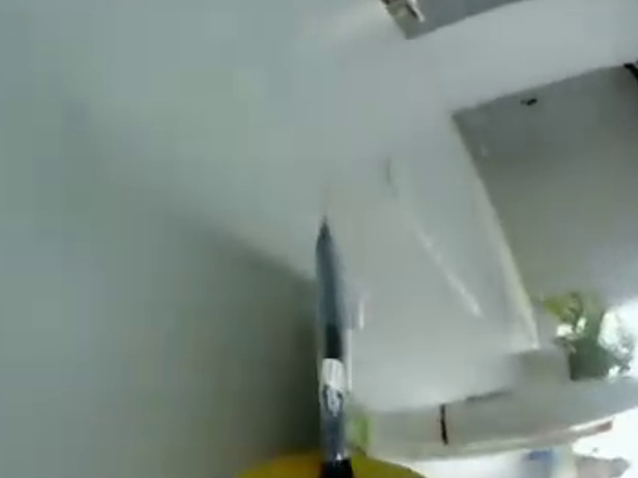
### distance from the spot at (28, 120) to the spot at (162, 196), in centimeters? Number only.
6

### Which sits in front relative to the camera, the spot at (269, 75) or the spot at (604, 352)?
spot at (269, 75)

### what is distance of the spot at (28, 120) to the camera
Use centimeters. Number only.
9

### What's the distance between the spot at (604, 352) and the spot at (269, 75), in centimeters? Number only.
103

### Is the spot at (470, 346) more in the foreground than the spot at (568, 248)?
Yes

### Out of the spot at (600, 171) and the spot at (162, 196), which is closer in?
spot at (162, 196)

